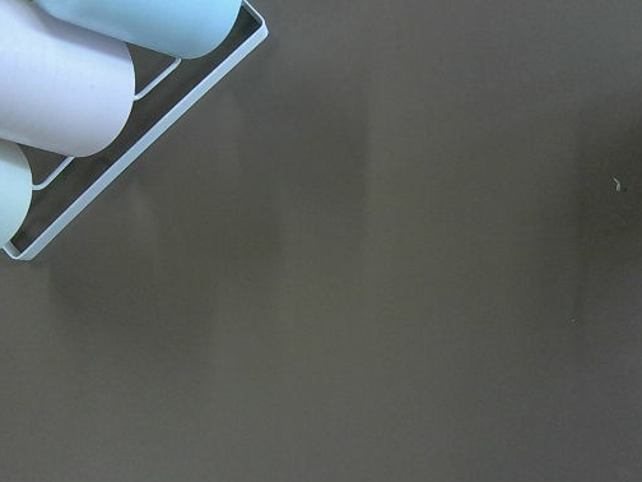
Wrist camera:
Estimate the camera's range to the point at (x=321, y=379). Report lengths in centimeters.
37.6 cm

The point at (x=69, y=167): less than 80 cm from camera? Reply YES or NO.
YES

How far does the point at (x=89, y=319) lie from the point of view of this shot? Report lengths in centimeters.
39.2 cm

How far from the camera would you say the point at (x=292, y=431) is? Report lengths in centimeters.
37.4 cm

